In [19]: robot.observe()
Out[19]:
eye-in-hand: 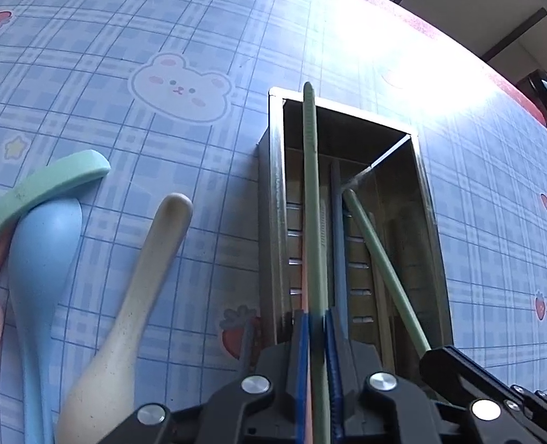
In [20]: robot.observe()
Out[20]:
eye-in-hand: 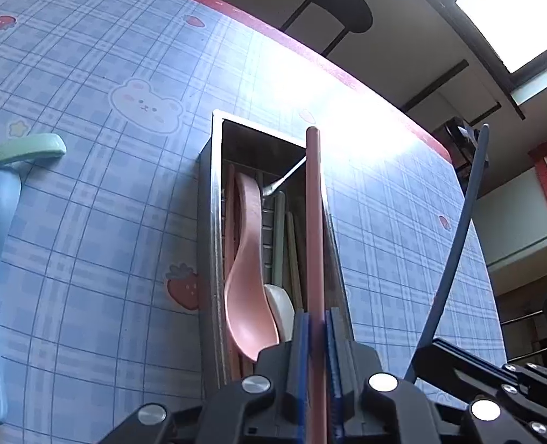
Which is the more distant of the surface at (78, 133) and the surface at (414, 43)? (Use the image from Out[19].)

The surface at (414, 43).

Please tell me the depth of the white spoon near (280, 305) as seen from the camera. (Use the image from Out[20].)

20.7 cm.

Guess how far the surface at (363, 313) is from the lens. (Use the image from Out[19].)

17.7 cm.

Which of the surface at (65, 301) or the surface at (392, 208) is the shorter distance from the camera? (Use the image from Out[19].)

The surface at (65, 301).

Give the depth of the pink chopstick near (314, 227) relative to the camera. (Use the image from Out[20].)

14.0 cm.

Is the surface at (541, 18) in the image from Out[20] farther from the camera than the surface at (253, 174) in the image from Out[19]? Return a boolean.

True

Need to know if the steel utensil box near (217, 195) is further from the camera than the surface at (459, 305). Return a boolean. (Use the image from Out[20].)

False

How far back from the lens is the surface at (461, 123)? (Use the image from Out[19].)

29.2 cm.

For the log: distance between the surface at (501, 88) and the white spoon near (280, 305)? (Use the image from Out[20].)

159.5 cm.

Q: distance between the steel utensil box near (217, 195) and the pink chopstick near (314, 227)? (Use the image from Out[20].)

7.7 cm.

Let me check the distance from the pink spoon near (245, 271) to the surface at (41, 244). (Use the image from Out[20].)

13.0 cm.

